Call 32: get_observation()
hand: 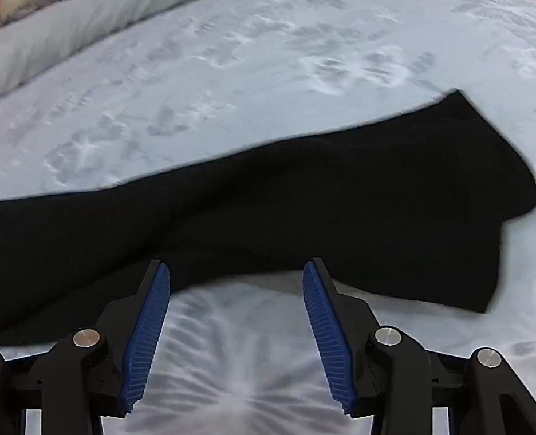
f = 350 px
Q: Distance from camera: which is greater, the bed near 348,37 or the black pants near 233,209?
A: bed
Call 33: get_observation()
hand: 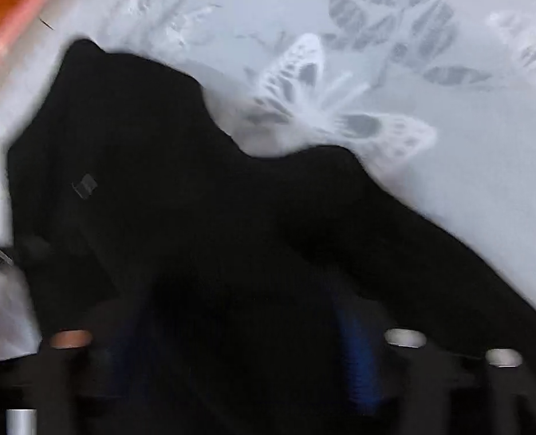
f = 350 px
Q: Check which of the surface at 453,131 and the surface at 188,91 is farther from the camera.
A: surface at 188,91
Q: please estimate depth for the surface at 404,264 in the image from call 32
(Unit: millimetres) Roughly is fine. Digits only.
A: 188
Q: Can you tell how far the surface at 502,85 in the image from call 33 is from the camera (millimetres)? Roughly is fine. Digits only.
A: 135
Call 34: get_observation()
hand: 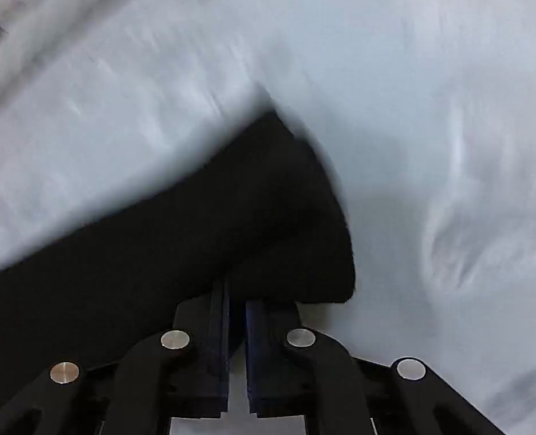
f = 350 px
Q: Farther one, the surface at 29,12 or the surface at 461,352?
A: surface at 29,12
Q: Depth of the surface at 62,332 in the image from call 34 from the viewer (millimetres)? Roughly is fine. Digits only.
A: 204
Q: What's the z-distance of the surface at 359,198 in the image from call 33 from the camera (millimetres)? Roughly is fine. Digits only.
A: 145
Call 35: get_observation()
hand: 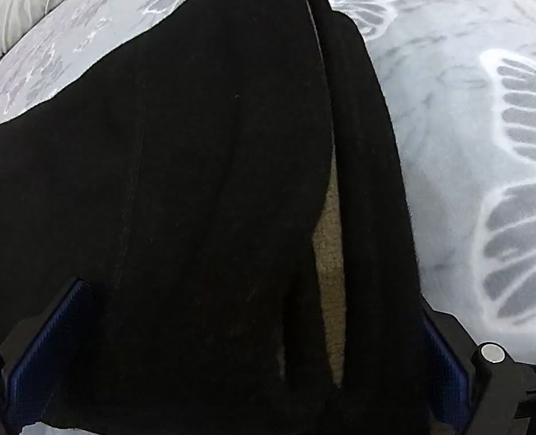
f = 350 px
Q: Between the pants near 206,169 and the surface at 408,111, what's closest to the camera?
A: pants near 206,169
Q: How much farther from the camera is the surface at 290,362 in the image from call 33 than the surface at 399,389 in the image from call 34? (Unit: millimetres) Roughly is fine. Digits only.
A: 55
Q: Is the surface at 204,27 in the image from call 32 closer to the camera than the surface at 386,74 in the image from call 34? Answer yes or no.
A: No
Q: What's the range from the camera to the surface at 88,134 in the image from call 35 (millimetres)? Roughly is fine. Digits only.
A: 151
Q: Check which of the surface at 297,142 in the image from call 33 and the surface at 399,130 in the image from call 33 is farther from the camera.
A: surface at 297,142 in the image from call 33
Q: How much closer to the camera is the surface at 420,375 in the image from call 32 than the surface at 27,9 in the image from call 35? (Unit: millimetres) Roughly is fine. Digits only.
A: 712
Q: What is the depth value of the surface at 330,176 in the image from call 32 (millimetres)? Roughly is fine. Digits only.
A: 243
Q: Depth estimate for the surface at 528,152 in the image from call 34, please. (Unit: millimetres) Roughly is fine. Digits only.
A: 139
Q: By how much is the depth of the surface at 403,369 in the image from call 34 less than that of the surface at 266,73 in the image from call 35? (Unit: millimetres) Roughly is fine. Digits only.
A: 31
